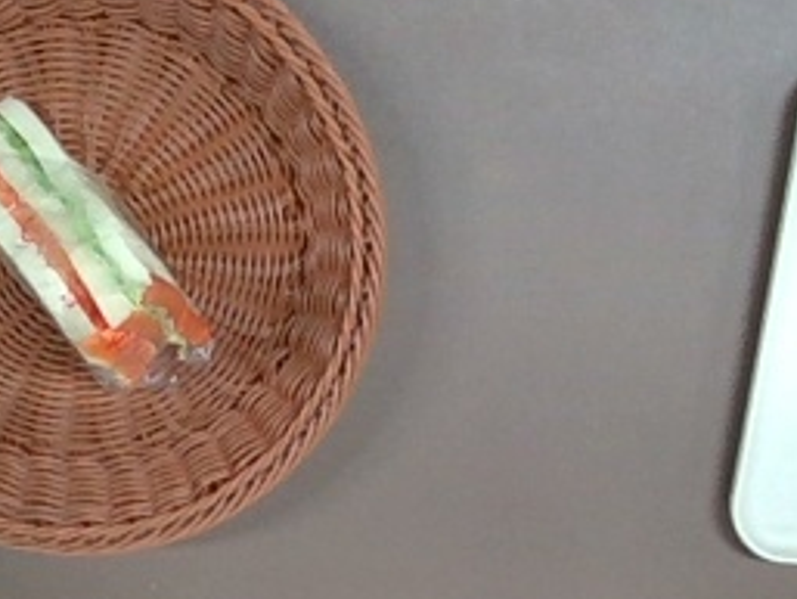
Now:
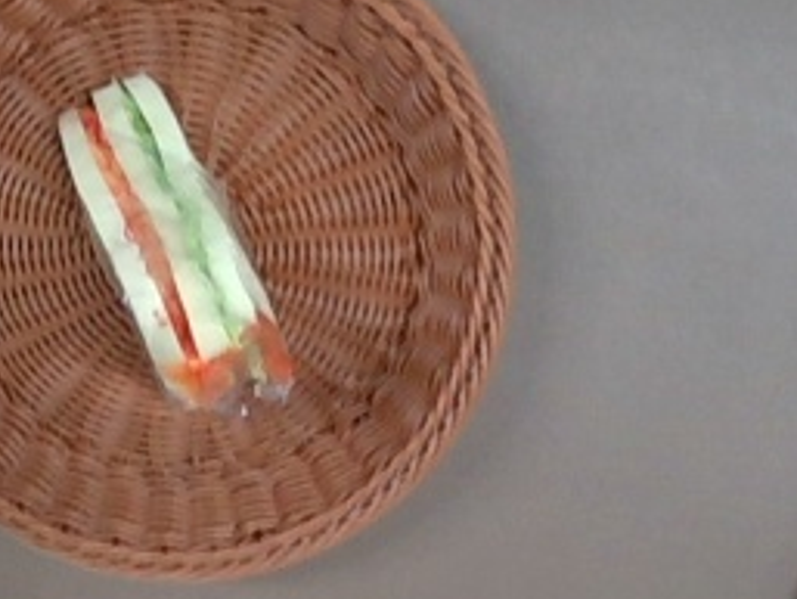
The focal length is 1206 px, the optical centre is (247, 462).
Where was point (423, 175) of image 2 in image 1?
[283, 127]
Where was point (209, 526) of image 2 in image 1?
[167, 489]
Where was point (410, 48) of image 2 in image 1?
[238, 14]
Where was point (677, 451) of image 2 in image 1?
[581, 324]
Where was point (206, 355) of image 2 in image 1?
[115, 323]
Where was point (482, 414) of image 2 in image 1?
[394, 332]
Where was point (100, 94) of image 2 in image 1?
out of view
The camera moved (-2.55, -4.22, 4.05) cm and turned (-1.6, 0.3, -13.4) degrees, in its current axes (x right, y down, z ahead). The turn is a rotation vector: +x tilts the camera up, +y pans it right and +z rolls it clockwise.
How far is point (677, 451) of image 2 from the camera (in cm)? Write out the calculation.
Same point in image 1: (581, 324)
Lens distortion: small
Corrected for the turn = (581, 324) rotated by (1.6, -0.3, 13.4) degrees = (602, 371)
Parallax in y = 371 - 451 = -80 px
Pixels from centre = 371 - 462 = -91 px
Depth = (focal length × move down - pixels from centre × move ahead) / parallax = (1206 × (-4.22) - (-91) × 4.05) / (-80) = (-5089.32 - (-368.55)) / (-80) = -4720.77 / (-80) = 59.0 cm
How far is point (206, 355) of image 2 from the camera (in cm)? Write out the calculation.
Same point in image 1: (115, 323)
Lens distortion: small
Corrected for the turn = (115, 323) rotated by (1.6, -0.3, 13.4) degrees = (148, 261)
Parallax in y = 261 - 355 = -94 px
Pixels from centre = 261 - 462 = -201 px
Depth = (focal length × move down - pixels from centre × move ahead) / parallax = (1206 × (-4.22) - (-201) × 4.05) / (-94) = (-5089.32 - (-814.05)) / (-94) = -4275.27 / (-94) = 45.5 cm
